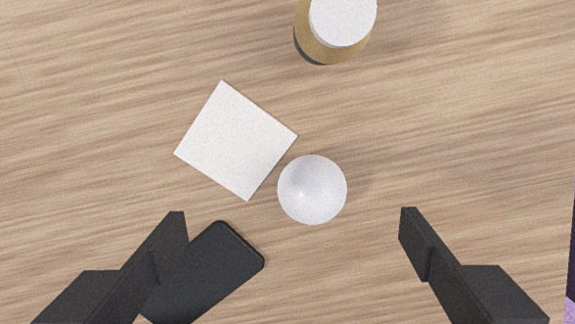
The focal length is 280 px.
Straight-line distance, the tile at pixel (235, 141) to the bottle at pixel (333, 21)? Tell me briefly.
Roughly 5.6 in.
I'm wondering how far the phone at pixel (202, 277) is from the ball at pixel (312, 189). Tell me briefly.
Straight line: 6.4 in.
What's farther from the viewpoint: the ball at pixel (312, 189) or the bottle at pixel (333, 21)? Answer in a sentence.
The ball is more distant.
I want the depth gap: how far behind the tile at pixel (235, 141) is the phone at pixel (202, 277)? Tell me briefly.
Around 1.6 in, I think.
